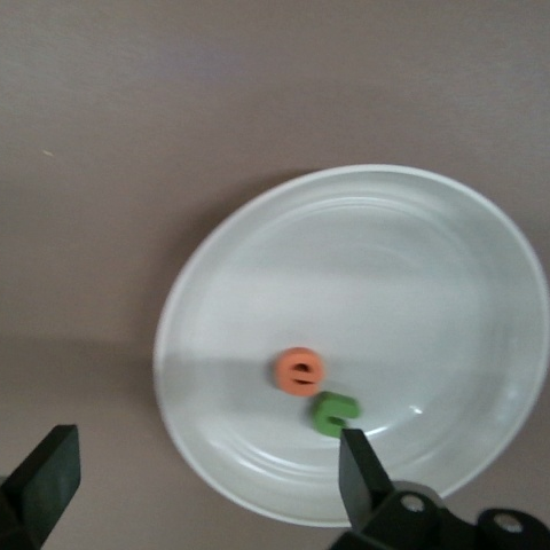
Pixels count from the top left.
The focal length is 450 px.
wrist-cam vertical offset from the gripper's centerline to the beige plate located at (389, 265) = 5.8 centimetres up
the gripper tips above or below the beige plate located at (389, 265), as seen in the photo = Below
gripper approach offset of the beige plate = 6.9 centimetres
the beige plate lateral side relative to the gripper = Right
